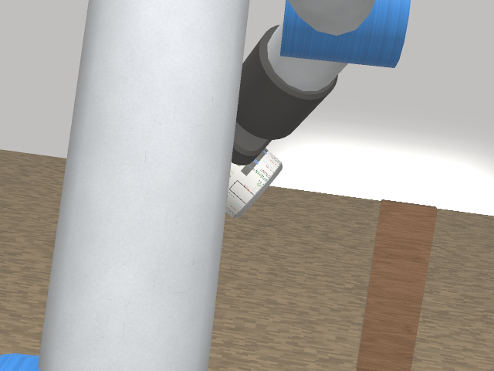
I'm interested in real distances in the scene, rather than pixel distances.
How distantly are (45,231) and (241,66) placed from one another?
346.3 centimetres

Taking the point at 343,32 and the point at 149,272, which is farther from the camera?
the point at 343,32

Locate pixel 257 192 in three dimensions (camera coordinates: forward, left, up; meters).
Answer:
(0.770, -0.010, -0.007)

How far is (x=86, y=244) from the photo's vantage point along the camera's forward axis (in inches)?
10.73

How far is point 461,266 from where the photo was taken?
12.284 feet

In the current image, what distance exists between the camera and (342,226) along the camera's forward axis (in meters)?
4.17

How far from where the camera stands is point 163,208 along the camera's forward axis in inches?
10.72

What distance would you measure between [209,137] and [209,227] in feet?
0.10

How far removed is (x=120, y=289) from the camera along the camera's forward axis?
10.51 inches

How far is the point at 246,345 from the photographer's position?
8.948ft

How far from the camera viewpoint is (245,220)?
4.09 meters

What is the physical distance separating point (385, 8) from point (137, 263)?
35.3 cm

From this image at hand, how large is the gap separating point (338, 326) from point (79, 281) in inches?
108.45

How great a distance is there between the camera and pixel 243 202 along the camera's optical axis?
0.78 meters

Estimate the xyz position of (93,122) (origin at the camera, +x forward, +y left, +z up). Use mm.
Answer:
(280, 53, 22)

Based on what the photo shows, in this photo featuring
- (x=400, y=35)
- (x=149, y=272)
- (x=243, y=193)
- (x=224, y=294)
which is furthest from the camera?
(x=224, y=294)

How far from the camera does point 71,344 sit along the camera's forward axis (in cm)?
26.9

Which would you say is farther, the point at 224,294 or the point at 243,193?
the point at 224,294

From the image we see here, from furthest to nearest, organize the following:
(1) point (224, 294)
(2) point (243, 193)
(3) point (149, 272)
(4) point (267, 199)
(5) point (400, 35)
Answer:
(4) point (267, 199) > (1) point (224, 294) > (2) point (243, 193) > (5) point (400, 35) > (3) point (149, 272)

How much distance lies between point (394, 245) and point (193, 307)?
2266 mm

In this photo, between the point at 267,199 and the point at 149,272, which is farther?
the point at 267,199

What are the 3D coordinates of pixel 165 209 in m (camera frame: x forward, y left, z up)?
(0.273, 0.028, -0.008)
